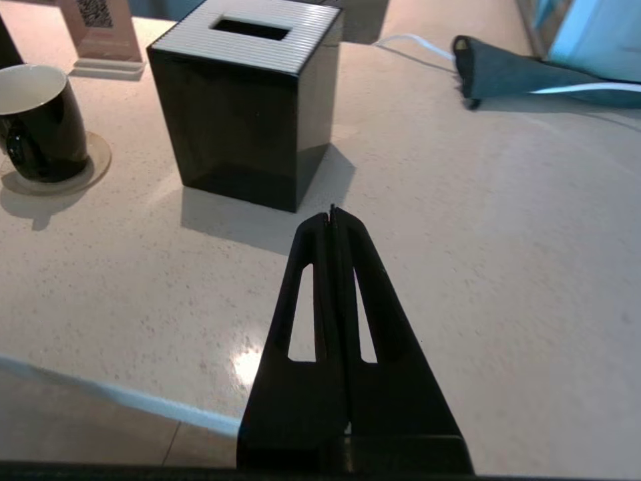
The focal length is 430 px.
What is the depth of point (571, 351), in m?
0.357
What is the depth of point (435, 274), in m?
0.402
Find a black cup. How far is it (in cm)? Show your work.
Pixel: (29, 121)
Opposite edges: (2, 150), (75, 99)
Size in the image = √((75 − 2)² + (150 − 99)²) = 89 px
Actual size ≈ 8.4 cm
Depth = focal length × actual size / size in the image = 430 × 8.4 / 89 = 40.6 cm
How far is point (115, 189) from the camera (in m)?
0.465
